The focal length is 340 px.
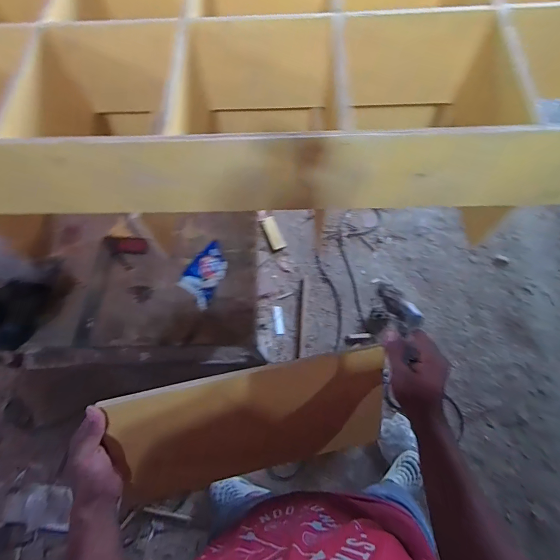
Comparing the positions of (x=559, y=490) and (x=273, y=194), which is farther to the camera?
(x=559, y=490)

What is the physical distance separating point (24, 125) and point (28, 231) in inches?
13.25

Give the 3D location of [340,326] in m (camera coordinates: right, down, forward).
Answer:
(0.305, 0.234, 1.707)

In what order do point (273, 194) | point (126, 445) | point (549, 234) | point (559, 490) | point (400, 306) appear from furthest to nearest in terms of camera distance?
point (549, 234) → point (559, 490) → point (273, 194) → point (126, 445) → point (400, 306)

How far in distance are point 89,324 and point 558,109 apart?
1092 millimetres

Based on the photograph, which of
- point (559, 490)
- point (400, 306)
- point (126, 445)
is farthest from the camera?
point (559, 490)

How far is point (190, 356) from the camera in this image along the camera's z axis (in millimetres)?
1595

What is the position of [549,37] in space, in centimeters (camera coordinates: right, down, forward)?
(68.3, -61.5, 85.3)

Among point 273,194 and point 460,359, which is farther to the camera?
point 460,359

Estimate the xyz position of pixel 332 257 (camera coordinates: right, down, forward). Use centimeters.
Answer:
(28.8, -12.5, 186.4)

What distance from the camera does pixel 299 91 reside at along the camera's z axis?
0.83 metres

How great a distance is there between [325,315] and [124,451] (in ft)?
4.33

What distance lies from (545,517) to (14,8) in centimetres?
257.6

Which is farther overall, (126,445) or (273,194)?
(273,194)

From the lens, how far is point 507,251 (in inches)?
72.92

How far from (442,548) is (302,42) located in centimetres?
96.0

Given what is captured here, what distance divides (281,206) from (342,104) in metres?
0.21

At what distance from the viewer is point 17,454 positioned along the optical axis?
5.134ft

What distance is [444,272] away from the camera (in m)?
1.80

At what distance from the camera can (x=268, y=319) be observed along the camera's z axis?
5.572 ft

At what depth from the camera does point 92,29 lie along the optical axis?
68.9 cm

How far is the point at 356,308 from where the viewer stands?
5.649ft

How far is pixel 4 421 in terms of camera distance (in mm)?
1637
